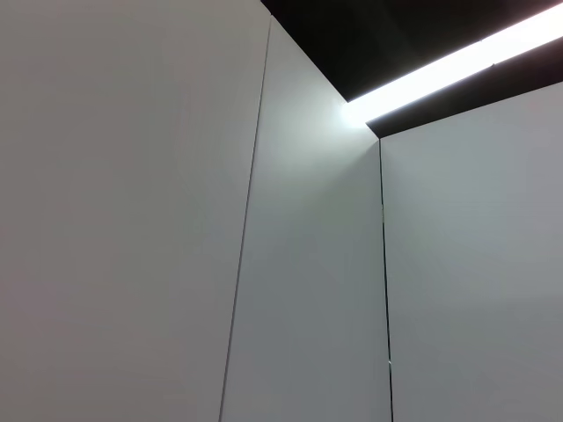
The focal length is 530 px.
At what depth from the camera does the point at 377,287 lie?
40.42 inches

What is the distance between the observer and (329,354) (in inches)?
31.89

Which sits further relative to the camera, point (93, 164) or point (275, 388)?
point (275, 388)

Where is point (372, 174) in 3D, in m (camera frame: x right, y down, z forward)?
(0.209, -0.084, 1.155)

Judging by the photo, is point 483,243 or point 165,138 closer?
point 165,138

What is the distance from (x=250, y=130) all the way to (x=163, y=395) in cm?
39.3

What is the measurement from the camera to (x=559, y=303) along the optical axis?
84.0 centimetres

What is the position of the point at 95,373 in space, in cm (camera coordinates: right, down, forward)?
(-15.4, 13.6, 46.1)

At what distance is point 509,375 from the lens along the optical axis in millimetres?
846

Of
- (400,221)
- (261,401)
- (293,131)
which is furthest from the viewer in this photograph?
(400,221)

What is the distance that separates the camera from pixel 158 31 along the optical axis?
644 mm

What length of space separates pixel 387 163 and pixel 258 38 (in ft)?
1.55

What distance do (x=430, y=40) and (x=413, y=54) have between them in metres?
0.16

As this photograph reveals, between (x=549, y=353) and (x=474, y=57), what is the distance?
221.0 cm

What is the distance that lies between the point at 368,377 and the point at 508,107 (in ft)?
1.93

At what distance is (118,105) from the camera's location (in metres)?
0.56

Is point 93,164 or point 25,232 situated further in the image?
point 93,164

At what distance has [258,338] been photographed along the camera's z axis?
66.8 cm

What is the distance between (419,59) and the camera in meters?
3.20

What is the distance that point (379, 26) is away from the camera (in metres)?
3.00

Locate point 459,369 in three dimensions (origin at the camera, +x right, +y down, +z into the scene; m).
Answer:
(0.307, 0.261, 0.902)

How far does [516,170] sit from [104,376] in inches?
31.88

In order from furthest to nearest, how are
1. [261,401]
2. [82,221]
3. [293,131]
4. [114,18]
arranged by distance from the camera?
[293,131] → [261,401] → [114,18] → [82,221]
